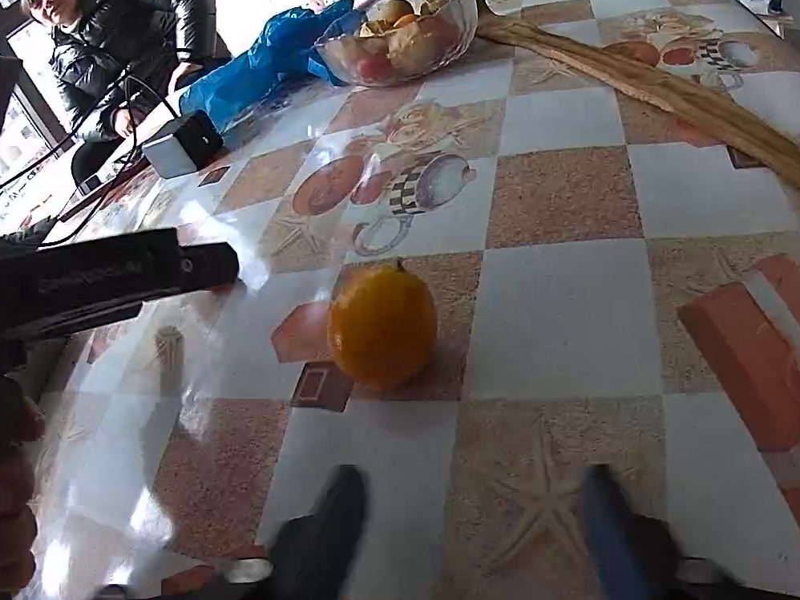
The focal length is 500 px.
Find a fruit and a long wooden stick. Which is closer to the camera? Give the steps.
Fruit: pixel (381, 330), depth ≈ 14.1 cm
Long wooden stick: pixel (710, 112), depth ≈ 19.4 cm
Comparison: 14.1 < 19.4
Answer: fruit
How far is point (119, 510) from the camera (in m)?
0.164
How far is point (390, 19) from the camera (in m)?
0.316
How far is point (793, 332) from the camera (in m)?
0.135
